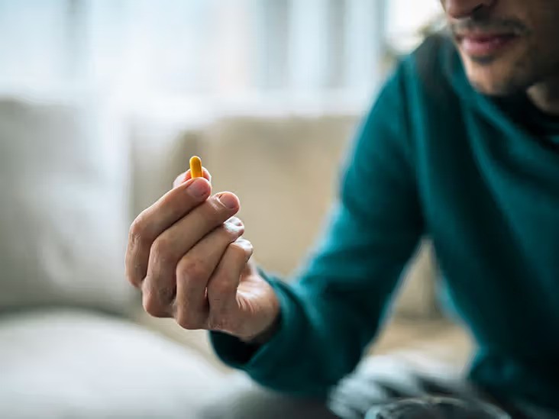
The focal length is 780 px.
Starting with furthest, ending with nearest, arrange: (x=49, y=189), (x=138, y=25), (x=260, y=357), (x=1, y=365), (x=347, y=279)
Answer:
(x=138, y=25), (x=49, y=189), (x=1, y=365), (x=347, y=279), (x=260, y=357)

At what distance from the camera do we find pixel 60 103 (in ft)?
5.36

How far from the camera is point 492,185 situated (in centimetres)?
99

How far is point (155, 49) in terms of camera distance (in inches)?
82.7

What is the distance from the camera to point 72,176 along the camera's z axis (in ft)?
5.26

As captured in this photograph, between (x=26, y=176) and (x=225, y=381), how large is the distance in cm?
63

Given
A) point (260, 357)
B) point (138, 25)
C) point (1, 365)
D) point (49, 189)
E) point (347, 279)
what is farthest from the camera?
point (138, 25)

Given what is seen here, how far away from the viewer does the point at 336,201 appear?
1.63 meters

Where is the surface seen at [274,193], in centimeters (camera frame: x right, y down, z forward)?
(-1, -3, 162)

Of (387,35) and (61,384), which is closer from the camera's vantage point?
(61,384)

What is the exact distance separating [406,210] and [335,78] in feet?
4.61

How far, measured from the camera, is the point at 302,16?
234 centimetres

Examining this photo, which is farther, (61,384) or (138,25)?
(138,25)

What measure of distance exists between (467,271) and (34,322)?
0.86 meters

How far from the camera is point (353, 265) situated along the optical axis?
1.03 m

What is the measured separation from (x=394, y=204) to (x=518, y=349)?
9.8 inches

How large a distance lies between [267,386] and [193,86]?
1422mm

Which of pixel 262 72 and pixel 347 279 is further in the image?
pixel 262 72

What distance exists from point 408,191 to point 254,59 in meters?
1.32

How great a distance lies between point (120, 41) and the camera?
2020 millimetres

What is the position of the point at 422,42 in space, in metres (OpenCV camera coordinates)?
(0.19, -0.23, 1.06)

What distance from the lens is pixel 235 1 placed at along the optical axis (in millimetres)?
2219

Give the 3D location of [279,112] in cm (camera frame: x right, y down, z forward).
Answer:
(0, -22, 176)
